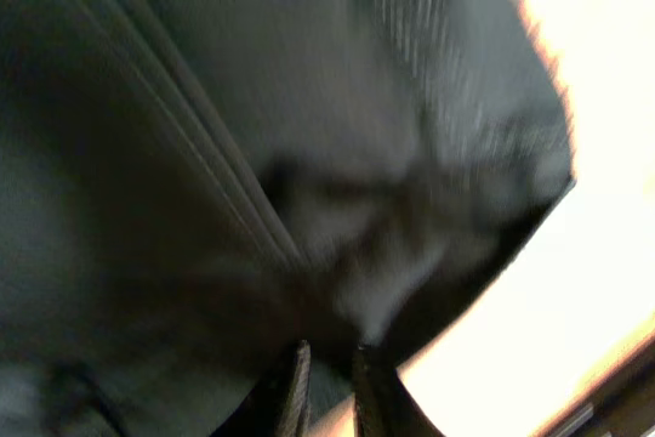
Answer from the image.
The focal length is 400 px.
1. Give the lateral move that would center the gripper on the dark fabric located at column 252, row 174. No need to be exact.
Left: 2 centimetres.
2. If the gripper moves 4 centimetres in the direction it points, is it still short of the dark fabric located at column 252, row 174, or not? Write 1 for yes and 0 for no.
0
3. Quick one: in the hand's frame, is the dark fabric located at column 252, row 174 up or down from the tool line, and how far? No need to be exact.
Up: 4 centimetres.
